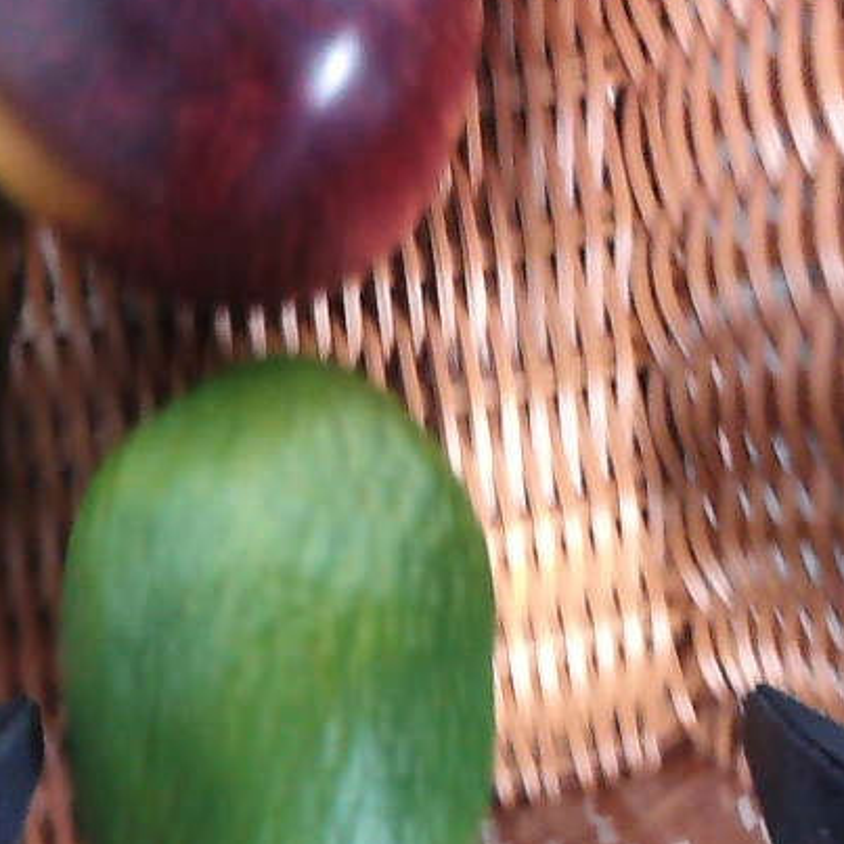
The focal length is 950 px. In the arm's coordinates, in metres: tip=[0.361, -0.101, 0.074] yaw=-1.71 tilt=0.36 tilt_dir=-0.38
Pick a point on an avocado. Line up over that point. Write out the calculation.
Avocado: at (277, 667)
Going straight down, the gripper lands at: (404, 717)
Gap right in the picture ≈ -0.015 m
Gap up in the picture ≈ 0.009 m
Picture right, in the arm's axes = (cos(yaw), sin(yaw)) = (cos(-1.71), sin(-1.71)) = (-0.139, -0.990)
Picture up, in the arm's axes = (-sin(yaw), cos(yaw)) = (0.990, -0.139)
Move = gap right × picture right + gap up × picture up = -0.015 × (-0.139, -0.990) + 0.009 × (0.990, -0.139) = (0.011, 0.014) m
Target = tip + move = (0.361, -0.101) + (0.011, 0.014) = (0.372, -0.087) m
Length of the move = √(0.011² + 0.014²) = 0.018 m
Lined up before moving (within 0.02 m)? 0.018 < 0.02, so yes
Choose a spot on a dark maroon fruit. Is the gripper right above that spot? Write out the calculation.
Dark maroon fruit: at (216, 109)
Going straight down, the gripper lands at: (404, 717)
Gap right in the picture ≈ -0.021 m
Gap up in the picture ≈ 0.070 m
Picture right, in the arm's axes = (cos(yaw), sin(yaw)) = (cos(-1.71), sin(-1.71)) = (-0.139, -0.990)
Picture up, in the arm's axes = (-sin(yaw), cos(yaw)) = (0.990, -0.139)
Move = gap right × picture right + gap up × picture up = -0.021 × (-0.139, -0.990) + 0.070 × (0.990, -0.139) = (0.072, 0.011) m
Target = tip + move = (0.361, -0.101) + (0.072, 0.011) = (0.433, -0.090) m
Length of the move = √(0.072² + 0.011²) = 0.073 m
Lined up (within 0.02 m)? 0.073 ≥ 0.02, so no
